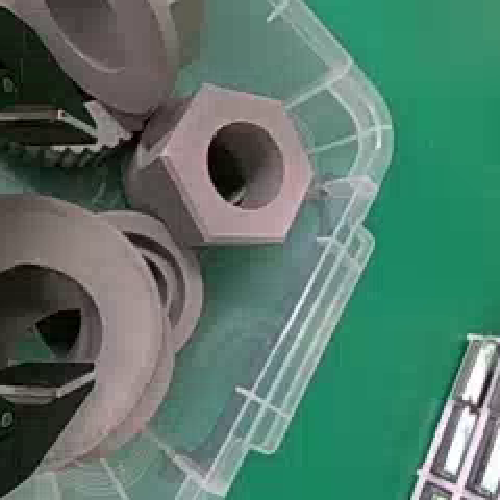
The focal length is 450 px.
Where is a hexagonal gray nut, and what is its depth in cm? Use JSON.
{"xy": [244, 161], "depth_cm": 30.5}
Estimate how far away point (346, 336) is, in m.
0.43
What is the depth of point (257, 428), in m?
0.22
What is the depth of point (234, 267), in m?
0.30
